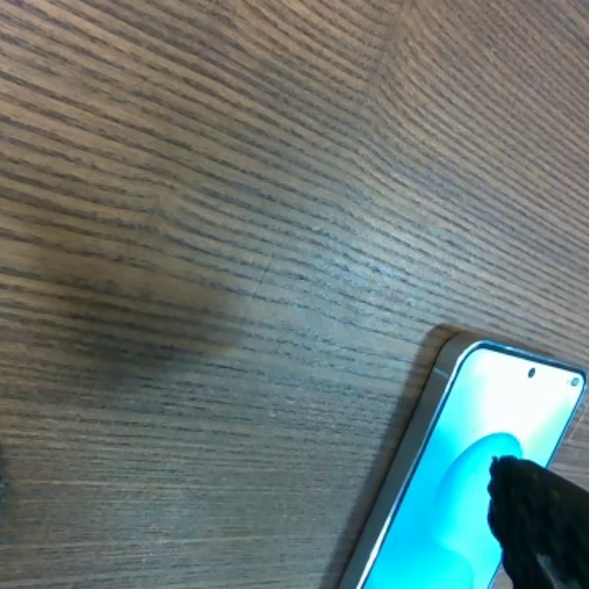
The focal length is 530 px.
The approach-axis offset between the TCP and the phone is 56 millimetres.
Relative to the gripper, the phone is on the right.
